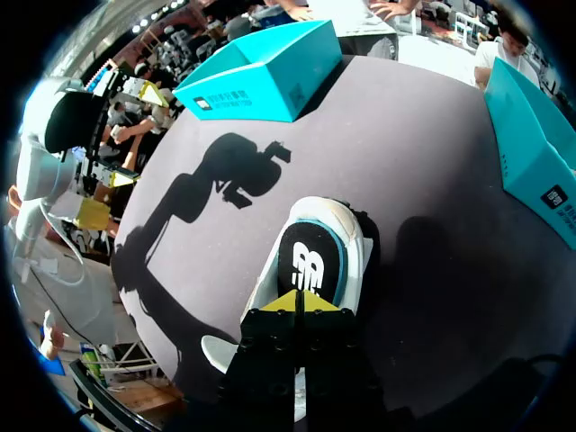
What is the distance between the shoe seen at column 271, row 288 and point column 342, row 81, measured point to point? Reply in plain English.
The distance is about 17.3 in.
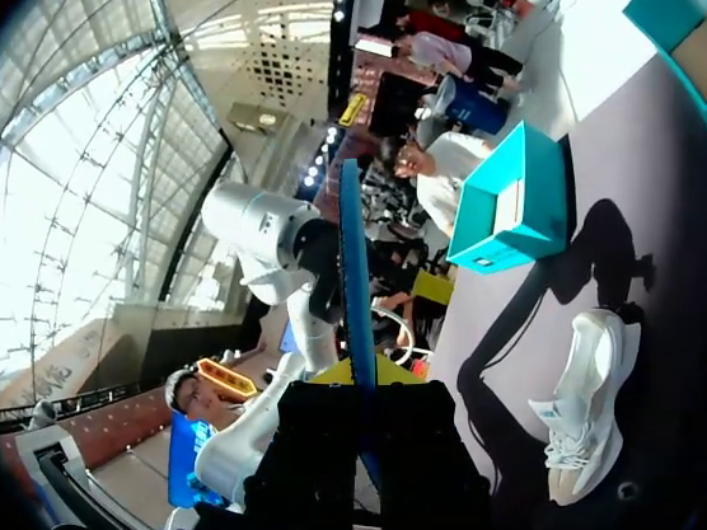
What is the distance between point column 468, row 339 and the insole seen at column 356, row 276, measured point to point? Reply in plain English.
The distance is about 30.3 in.
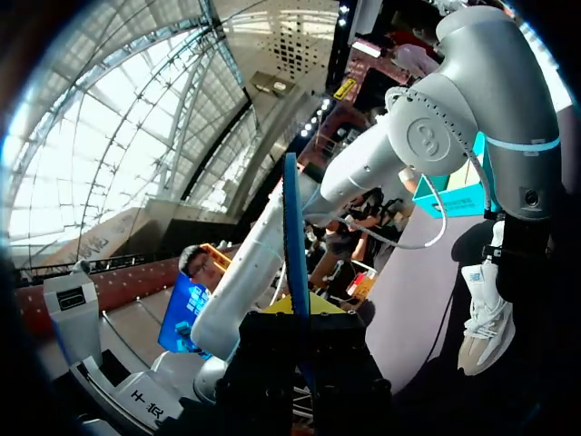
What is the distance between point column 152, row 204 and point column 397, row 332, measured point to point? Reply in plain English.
The distance is about 205.0 in.
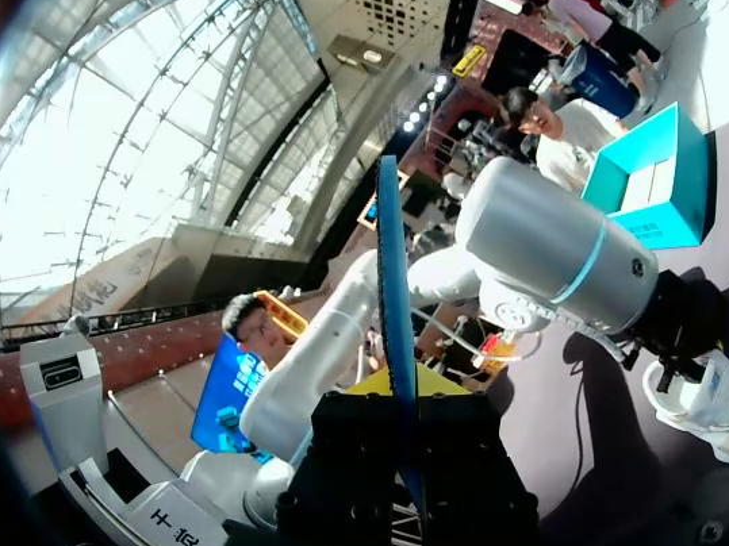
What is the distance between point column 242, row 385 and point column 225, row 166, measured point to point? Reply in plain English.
The distance is about 176.4 in.
